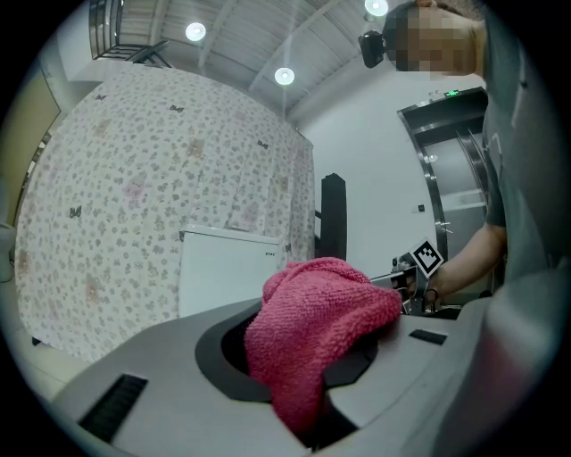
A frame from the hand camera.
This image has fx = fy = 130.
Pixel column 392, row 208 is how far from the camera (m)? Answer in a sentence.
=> Relative to the camera, pixel column 392, row 208 sits at a depth of 1.693 m.
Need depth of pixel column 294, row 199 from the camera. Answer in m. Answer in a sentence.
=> Pixel column 294, row 199 lies at roughly 0.998 m from the camera.
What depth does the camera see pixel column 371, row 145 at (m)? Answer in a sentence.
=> The depth of pixel column 371, row 145 is 2.005 m.
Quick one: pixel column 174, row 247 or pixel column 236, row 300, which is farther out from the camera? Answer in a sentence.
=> Comparing how far pixel column 236, row 300 and pixel column 174, row 247 are from the camera, the farther is pixel column 174, row 247.
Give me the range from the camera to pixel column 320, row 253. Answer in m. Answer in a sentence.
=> The distance between the lens and pixel column 320, row 253 is 0.988 m.
